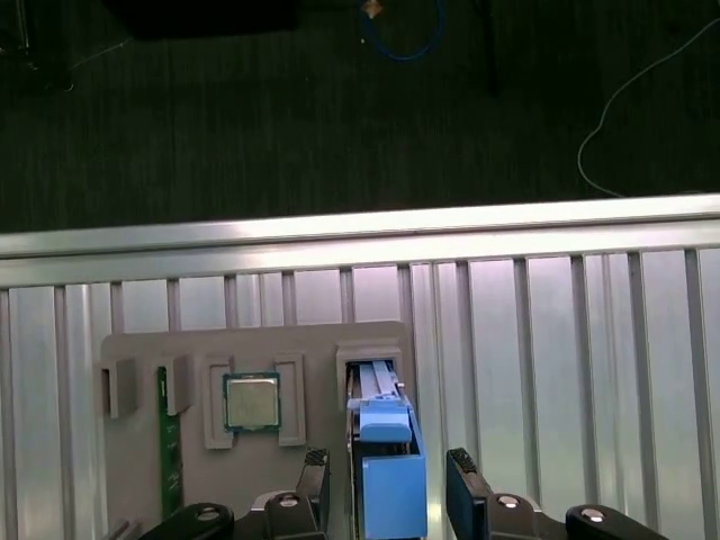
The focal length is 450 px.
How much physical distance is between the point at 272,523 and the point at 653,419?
0.30m

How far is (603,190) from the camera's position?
113.0 cm

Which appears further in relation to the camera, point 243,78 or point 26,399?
point 243,78

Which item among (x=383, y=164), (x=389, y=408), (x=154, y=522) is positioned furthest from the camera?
(x=383, y=164)

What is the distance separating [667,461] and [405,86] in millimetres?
1036

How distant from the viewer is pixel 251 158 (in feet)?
3.69

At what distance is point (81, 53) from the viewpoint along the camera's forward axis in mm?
1131

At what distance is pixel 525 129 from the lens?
1.13m

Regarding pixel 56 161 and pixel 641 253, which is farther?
pixel 56 161

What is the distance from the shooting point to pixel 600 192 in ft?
3.70

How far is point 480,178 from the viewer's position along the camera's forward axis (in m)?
1.13

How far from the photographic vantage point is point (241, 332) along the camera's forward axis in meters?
0.29

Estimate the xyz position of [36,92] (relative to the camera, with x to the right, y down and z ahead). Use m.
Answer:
(-0.831, -0.468, 1.129)

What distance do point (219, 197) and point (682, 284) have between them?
1.02 meters

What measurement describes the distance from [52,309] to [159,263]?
8.0cm

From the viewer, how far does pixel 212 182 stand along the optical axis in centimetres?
112.3

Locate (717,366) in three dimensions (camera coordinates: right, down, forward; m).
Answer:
(0.244, 0.062, 0.300)

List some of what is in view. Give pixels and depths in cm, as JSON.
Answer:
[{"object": "processor chip", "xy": [251, 402], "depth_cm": 28.1}, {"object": "green memory stick", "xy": [171, 451], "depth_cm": 27.8}]
